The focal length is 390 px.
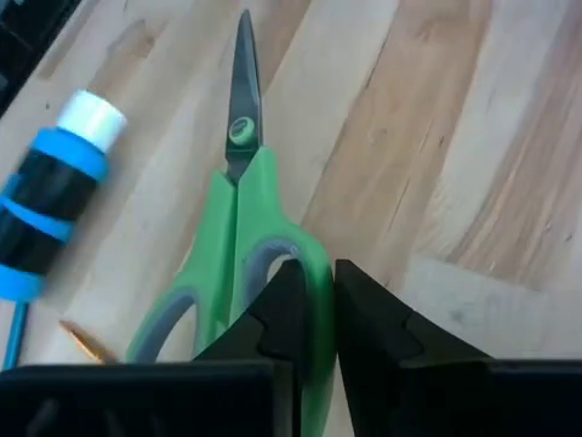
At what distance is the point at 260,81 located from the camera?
18.8cm

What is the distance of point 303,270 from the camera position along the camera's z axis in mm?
99

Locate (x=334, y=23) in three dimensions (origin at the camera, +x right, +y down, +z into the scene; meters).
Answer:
(0.020, -0.093, 0.187)

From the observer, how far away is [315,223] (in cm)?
15.0

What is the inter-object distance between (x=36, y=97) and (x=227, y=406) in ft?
0.93

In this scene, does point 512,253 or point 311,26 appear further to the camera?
point 311,26

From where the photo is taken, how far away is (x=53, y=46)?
0.880 ft

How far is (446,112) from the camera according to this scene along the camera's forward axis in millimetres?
149

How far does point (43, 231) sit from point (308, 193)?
0.11 m

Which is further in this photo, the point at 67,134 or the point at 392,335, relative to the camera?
the point at 67,134

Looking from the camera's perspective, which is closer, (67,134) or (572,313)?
(572,313)

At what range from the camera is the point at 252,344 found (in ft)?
0.21

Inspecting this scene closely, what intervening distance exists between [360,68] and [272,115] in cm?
4.4

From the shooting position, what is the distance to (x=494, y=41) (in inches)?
6.06

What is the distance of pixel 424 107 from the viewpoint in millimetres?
153

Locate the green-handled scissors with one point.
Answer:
(232, 248)

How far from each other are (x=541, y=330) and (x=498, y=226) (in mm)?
33

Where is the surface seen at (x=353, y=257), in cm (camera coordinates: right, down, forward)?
(2.2, 1.4, 14.0)
